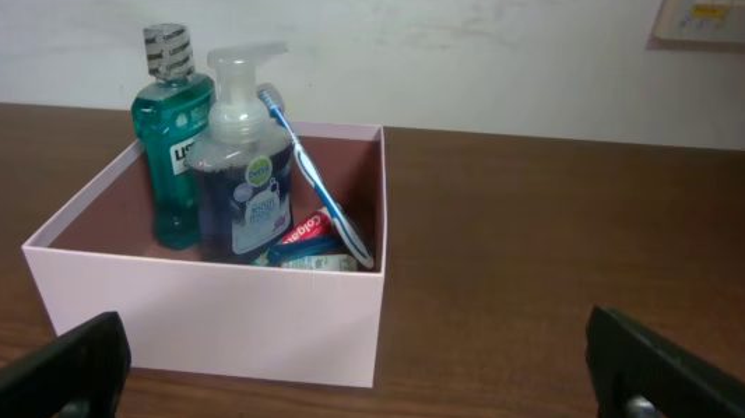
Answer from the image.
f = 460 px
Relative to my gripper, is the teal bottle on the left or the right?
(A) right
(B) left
B
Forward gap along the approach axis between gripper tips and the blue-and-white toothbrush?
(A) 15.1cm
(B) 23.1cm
B
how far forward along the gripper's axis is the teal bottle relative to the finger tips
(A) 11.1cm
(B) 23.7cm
B
